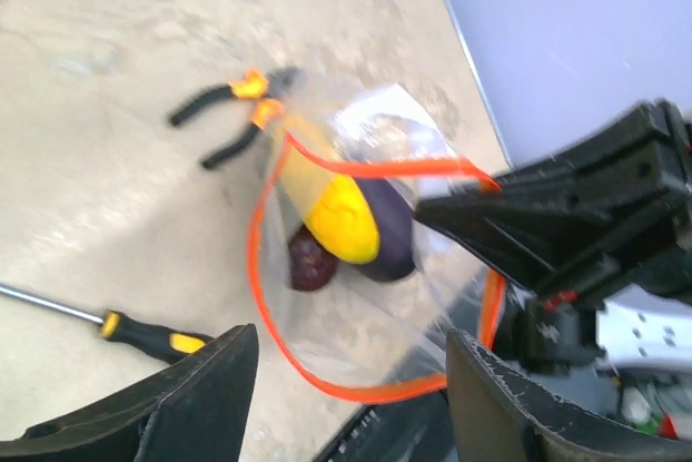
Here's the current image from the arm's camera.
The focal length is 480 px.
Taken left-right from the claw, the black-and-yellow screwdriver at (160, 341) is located 0.137 meters left.
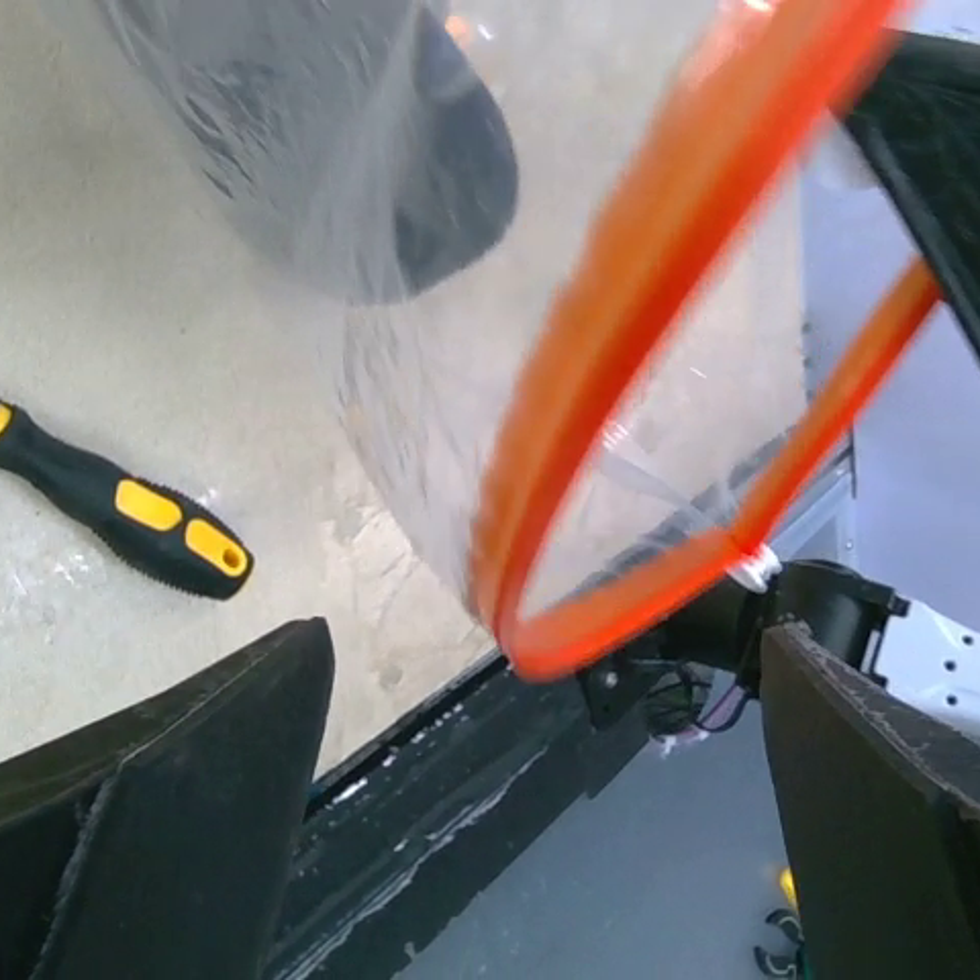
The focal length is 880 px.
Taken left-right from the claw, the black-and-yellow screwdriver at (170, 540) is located 0.136 meters left.
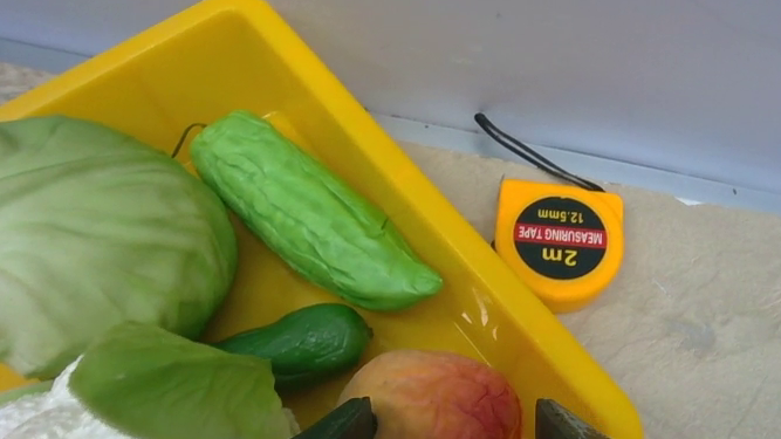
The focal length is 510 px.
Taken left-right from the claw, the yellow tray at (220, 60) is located 0.100 meters left.
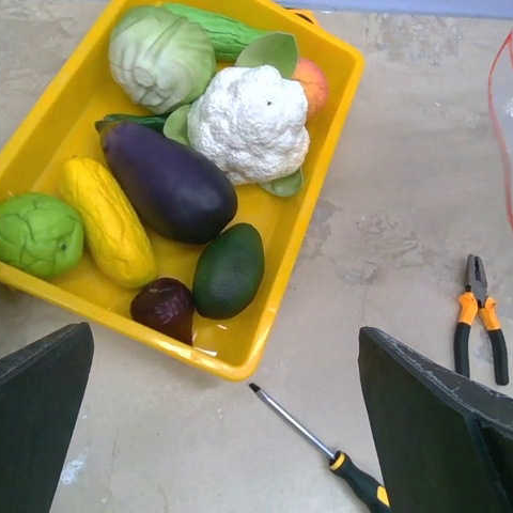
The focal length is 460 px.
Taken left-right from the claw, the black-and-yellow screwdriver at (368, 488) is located 0.112 meters right.
